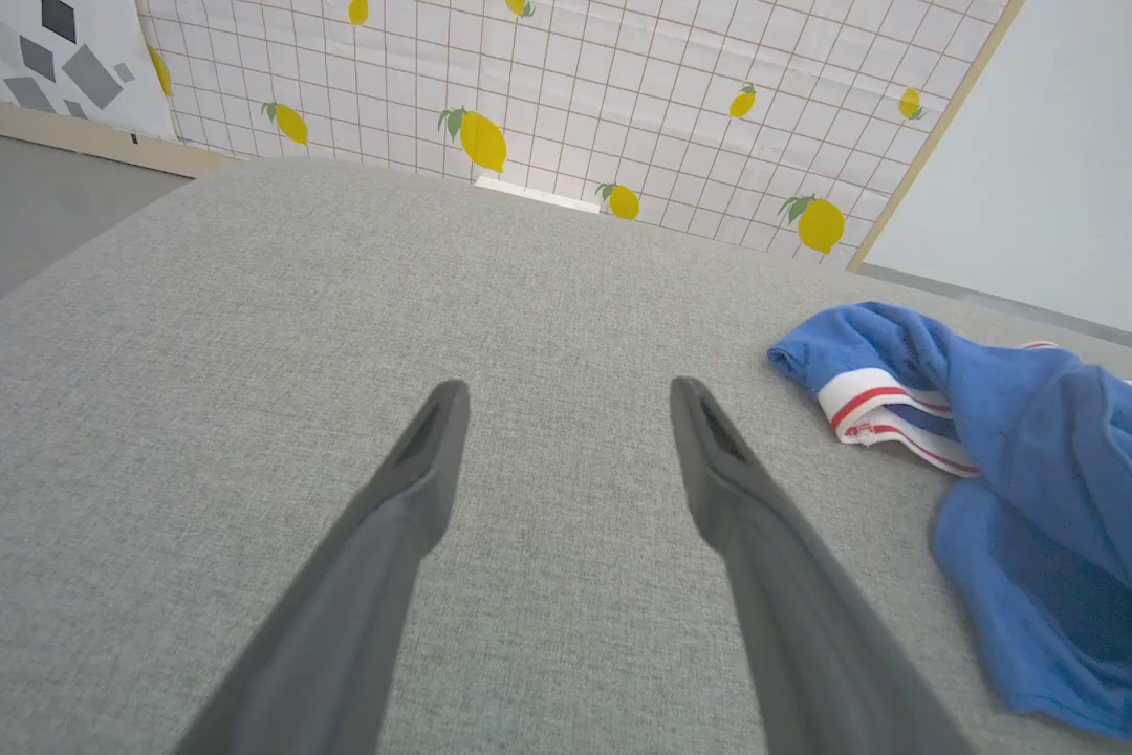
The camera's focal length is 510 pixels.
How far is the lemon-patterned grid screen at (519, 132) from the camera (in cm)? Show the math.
Physical size ≈ 127.9 cm
Edge pixels: (174, 132), (937, 132)
Apparent size = 937 − 174 = 763 px
Distance = focal length × physical size / apparent size = 510 × 127.9 / 763 = 85.5 cm
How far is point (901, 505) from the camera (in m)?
0.218
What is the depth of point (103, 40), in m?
0.813
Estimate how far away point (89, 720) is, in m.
0.124
